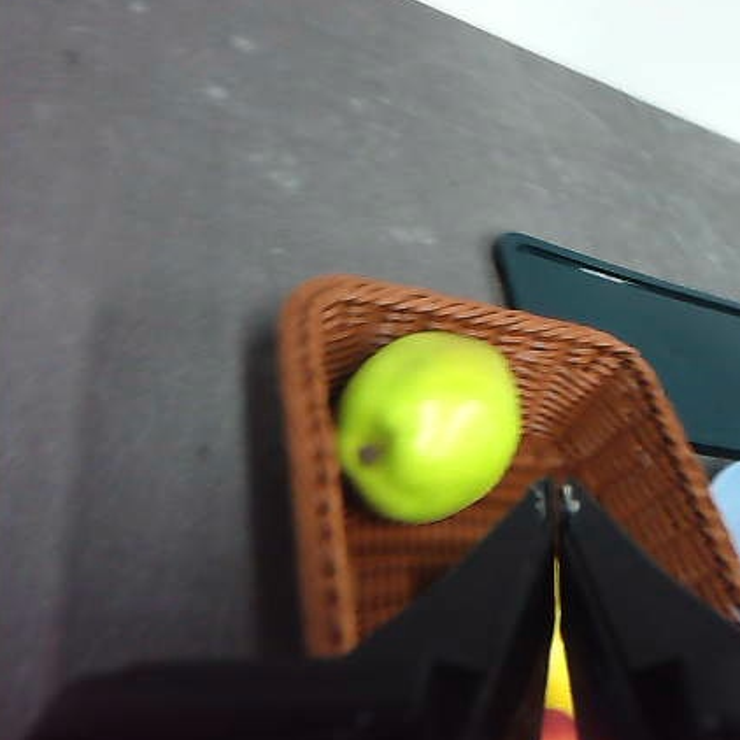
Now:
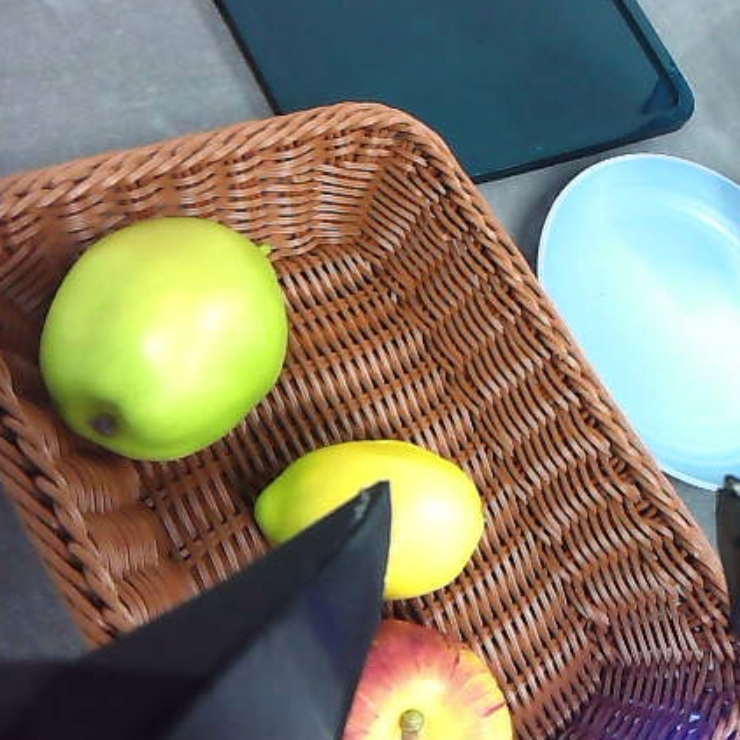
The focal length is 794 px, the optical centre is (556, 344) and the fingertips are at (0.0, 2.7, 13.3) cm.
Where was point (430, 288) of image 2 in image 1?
[613, 490]
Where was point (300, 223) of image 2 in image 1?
[526, 406]
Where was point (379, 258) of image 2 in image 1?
[573, 459]
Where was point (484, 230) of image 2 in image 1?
[678, 445]
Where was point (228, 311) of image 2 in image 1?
[489, 405]
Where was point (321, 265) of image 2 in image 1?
[524, 449]
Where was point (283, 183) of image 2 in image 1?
[528, 367]
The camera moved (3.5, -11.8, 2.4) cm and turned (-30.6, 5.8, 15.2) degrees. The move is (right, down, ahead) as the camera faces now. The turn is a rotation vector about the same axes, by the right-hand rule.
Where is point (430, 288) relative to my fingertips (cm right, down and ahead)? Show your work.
Same point in image 1: (613, 490)
Lens distortion: small
Corrected for the turn = (613, 490) rotated by (30.6, -5.8, -15.2) degrees = (511, 47)
Disparity in y = 47 - 288 = -241 px
Pixels from centre = 47 - 344 = -297 px
Depth = (focal length * move down - pixels from centre * move ahead) / disparity = (794 * (-11.8) - (-297) * 2.4) / (-241) = (-9369.2 - (-712.8)) / (-241) = -8656.4 / (-241) = 35.9 cm
Right of the camera = (x - centre x) * depth / focal length = (430 - 556) * 35.9 / 794 = -5.7 cm
Down from the camera = (y - centre y) * depth / focal length = (288 - 344) * 35.9 / 794 = -2.5 cm
From the fingertips = (right, down, depth) - fingertips = (-5.7, -2.5, 35.9) - (0.0, 2.7, 13.3) = (-5.7, -5.2, 22.6) cm
Between the fingers? no
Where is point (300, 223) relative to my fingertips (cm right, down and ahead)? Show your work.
Same point in image 1: (526, 406)
Lens distortion: small
Corrected for the turn = (526, 406) rotated by (30.6, -5.8, -15.2) degrees = (394, -23)
Disparity in y = -23 - 223 = -246 px
Pixels from centre = -23 - 344 = -367 px
Depth = (focal length * move down - pixels from centre * move ahead) / disparity = (794 * (-11.8) - (-367) * 2.4) / (-246) = (-9369.2 - (-880.8)) / (-246) = -8488.4 / (-246) = 34.5 cm
Right of the camera = (x - centre x) * depth / focal length = (300 - 556) * 34.5 / 794 = -11.1 cm
Down from the camera = (y - centre y) * depth / focal length = (223 - 344) * 34.5 / 794 = -5.3 cm
From the fingertips = (right, down, depth) - fingertips = (-11.1, -5.3, 34.5) - (0.0, 2.7, 13.3) = (-11.1, -8.0, 21.2) cm
Between the fingers? no
